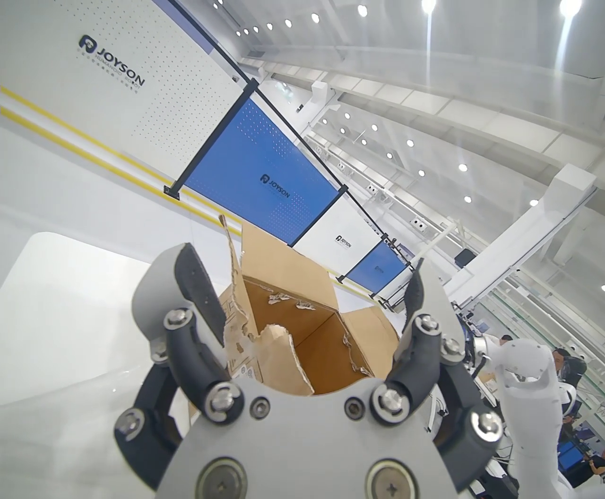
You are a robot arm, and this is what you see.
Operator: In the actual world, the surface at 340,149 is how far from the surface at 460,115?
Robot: ~3.88 metres
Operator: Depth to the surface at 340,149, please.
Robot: ~7.99 metres
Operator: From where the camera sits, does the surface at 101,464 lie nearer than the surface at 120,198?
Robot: yes
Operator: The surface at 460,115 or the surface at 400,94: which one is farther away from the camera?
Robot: the surface at 400,94
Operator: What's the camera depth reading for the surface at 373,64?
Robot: ~5.96 metres
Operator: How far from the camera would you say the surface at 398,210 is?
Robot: ~7.01 metres
